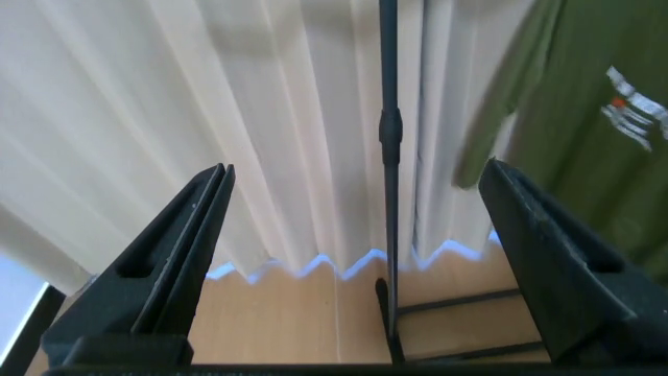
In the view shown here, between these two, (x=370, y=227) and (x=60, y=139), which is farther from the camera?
(x=370, y=227)

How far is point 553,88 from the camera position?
70.7 centimetres

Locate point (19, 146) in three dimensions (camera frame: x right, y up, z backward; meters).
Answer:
(-0.770, 0.101, -0.832)

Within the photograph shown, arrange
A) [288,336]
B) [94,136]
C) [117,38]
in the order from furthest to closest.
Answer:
[288,336]
[94,136]
[117,38]

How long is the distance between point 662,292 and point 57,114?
3.245 ft

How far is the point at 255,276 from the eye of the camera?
1.289 m

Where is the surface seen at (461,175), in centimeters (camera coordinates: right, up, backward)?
(37.6, 3.4, -97.0)

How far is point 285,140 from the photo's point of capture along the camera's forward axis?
86.4cm

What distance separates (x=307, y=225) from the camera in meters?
1.124

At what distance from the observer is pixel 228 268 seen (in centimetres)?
129.8

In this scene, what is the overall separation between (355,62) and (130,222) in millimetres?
862

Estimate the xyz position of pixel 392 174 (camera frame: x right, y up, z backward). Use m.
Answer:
(0.099, 0.021, -0.542)

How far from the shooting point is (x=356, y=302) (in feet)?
3.830

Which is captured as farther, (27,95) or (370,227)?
(370,227)

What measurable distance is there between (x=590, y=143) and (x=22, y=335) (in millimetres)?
1796

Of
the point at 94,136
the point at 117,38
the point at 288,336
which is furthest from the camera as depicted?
the point at 288,336

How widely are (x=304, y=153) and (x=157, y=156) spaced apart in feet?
1.200

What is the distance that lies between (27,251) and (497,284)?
1.606 meters

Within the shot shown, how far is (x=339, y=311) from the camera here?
115.5 centimetres

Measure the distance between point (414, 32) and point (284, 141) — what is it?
1.311 feet

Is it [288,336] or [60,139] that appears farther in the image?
[288,336]

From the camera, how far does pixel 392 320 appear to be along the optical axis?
938 mm

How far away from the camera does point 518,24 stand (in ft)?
2.107
